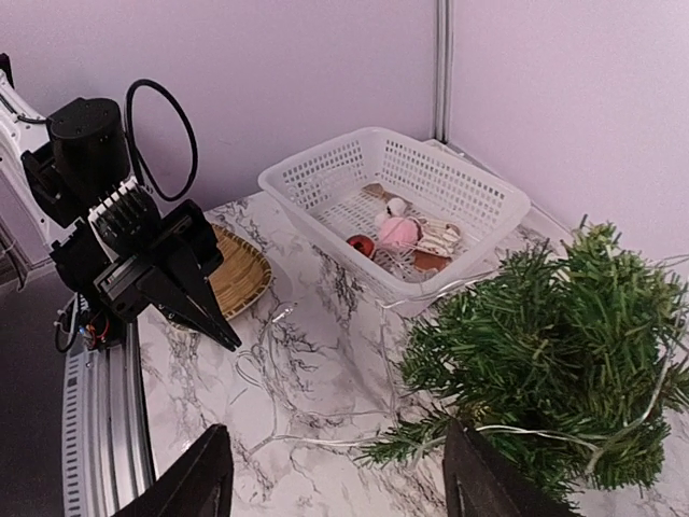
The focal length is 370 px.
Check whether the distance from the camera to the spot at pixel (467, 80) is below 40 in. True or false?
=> true
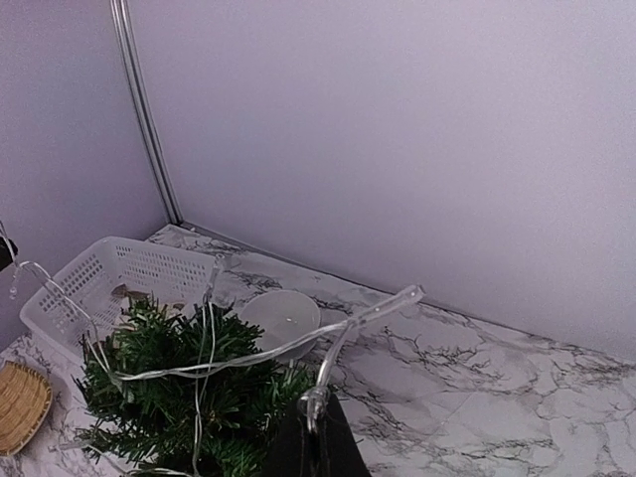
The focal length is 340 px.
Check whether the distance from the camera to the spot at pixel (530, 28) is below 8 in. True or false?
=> false
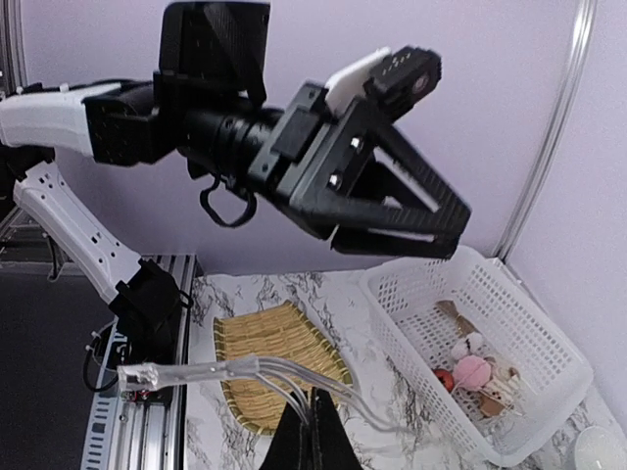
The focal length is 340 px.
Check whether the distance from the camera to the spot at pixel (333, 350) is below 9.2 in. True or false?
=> false
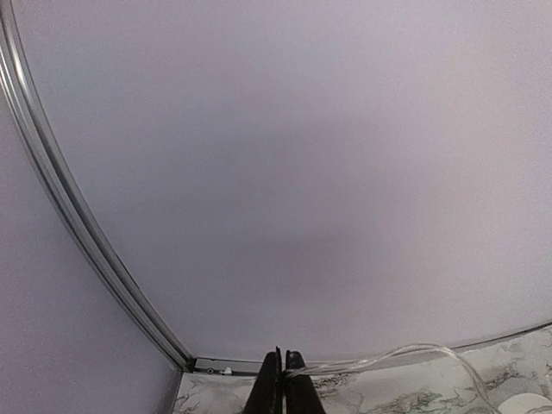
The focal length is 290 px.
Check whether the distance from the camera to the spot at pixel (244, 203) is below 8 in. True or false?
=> false
